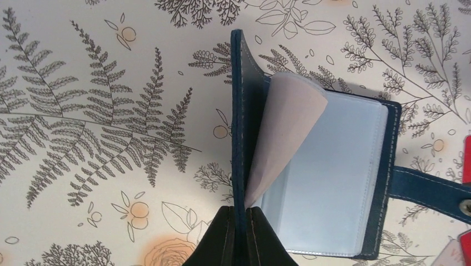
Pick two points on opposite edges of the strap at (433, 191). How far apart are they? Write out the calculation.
True span ≈ 2.0 cm
Endpoints: (428, 207), (438, 177)
Span in pixels = √((438 - 428)² + (207 - 177)²) = 32 px
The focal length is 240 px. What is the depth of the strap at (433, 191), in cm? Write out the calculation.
Depth = focal length · true span / span in pixels = 240 · 2.0 / 32 = 15.0 cm
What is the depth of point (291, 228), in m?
0.142
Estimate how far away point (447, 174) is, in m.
0.178
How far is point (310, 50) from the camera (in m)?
0.146
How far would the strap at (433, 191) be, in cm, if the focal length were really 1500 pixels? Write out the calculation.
Depth = focal length · true span / span in pixels = 1500 · 2.0 / 32 = 93.8 cm
